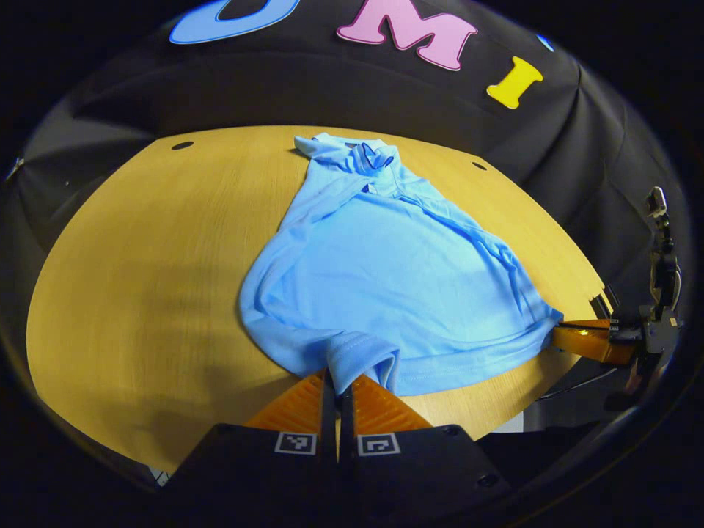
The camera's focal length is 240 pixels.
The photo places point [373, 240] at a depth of 10.0 inches.
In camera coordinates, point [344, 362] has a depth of 5.2 inches.
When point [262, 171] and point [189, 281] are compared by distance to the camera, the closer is point [189, 281].
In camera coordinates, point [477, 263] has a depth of 10.6 inches.
